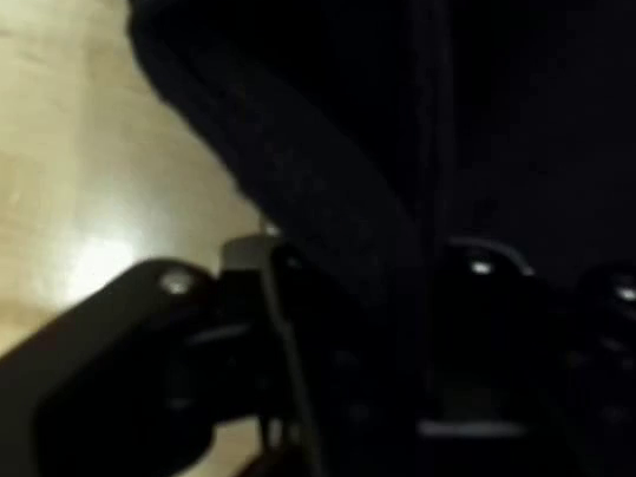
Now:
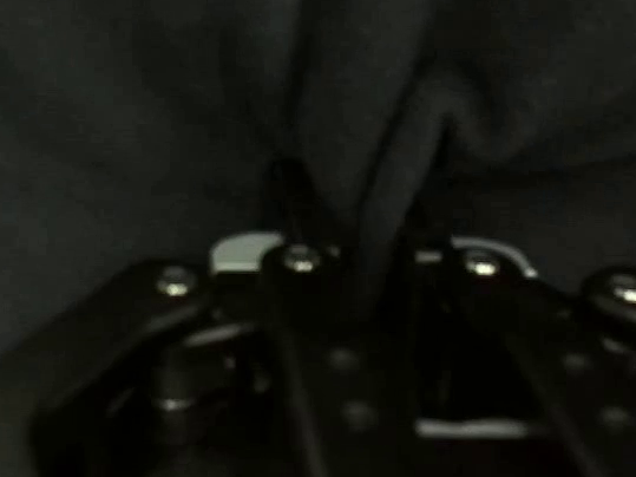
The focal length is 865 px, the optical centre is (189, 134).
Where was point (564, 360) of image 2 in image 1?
on the gripper
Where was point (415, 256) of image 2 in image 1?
on the gripper
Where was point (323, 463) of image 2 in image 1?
on the gripper
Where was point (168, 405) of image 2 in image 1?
on the gripper
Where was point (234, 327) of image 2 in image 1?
on the gripper
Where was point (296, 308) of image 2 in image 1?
on the gripper
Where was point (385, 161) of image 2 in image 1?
moved
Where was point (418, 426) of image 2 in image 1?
on the gripper
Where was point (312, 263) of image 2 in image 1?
on the gripper
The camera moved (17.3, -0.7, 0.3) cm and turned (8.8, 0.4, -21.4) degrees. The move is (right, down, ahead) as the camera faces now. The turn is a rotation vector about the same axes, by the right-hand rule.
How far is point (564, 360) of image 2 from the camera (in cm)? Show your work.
In image 1: it moves with the camera, so can't triangulate
Estimated depth ~ 9.8 cm
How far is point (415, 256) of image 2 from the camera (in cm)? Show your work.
In image 1: it moves with the camera, so can't triangulate
Estimated depth ~ 13.5 cm
